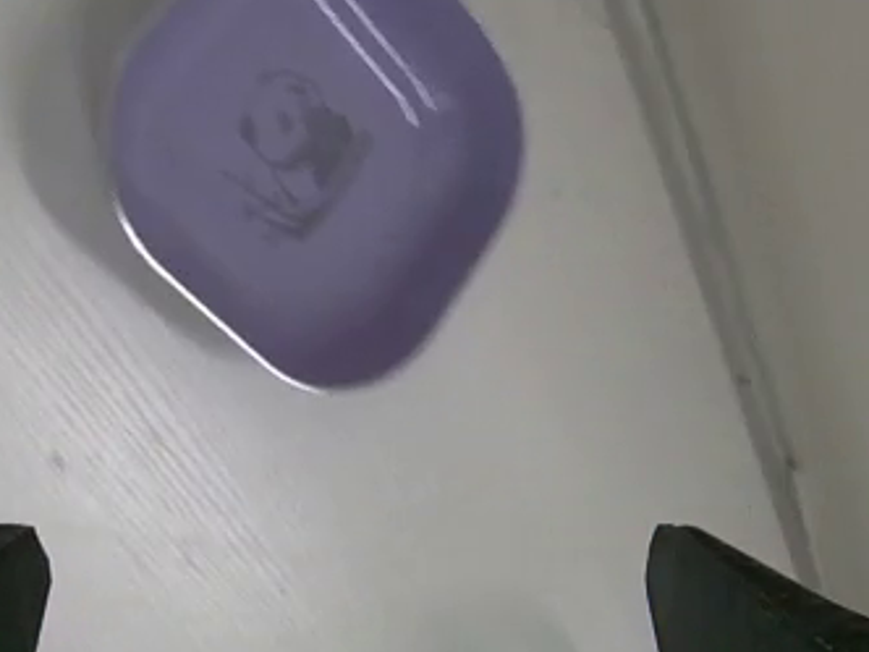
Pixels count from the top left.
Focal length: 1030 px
[request] Tell me the along-axis distance from the gripper's tips to the purple plate located at <307, 124>. No need to be exact.
[reply] 0.22 m
[request] For the purple plate located at <307, 124>, what's the left/right correction for the gripper? No need to be exact.
[reply] left: 0.02 m
